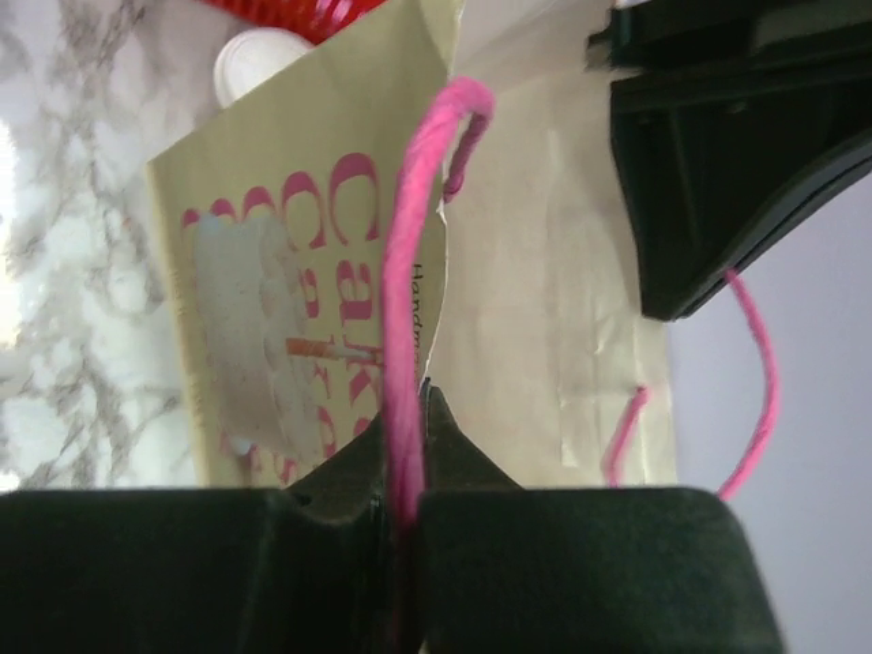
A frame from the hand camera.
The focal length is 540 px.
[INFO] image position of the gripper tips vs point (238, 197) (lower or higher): lower
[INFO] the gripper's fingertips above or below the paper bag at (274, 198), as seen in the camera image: below
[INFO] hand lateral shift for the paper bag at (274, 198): left: 5.8 cm
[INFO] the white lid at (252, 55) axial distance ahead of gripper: 32.1 cm
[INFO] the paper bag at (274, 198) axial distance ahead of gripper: 9.5 cm
